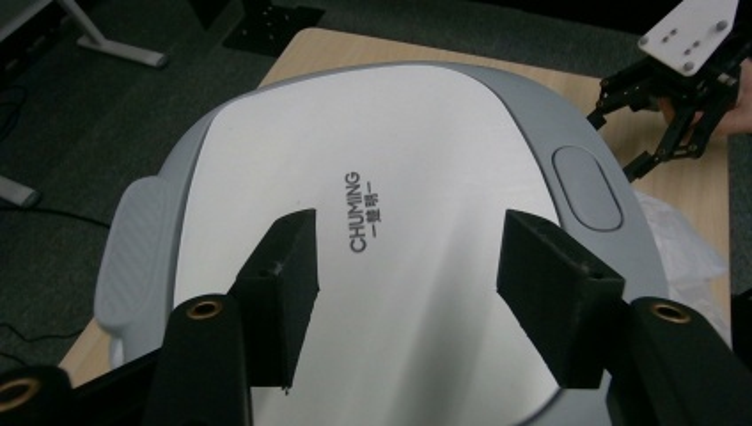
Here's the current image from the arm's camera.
how far away is the oval button at [586, 187] from the slick lid at [391, 231]
Use inches. Answer in a sentence.
Taking depth into account, the slick lid at [391, 231] and the oval button at [586, 187] are 3.3 inches apart.

the depth at the slick lid at [391, 231] in inches? Answer in a sentence.
From the lens, the slick lid at [391, 231] is about 6.1 inches away.

how far away is the oval button at [586, 187] from the camera in this shot
Use inches. Answer in a sentence.
As far as I can tell, the oval button at [586, 187] is 6.2 inches from the camera.

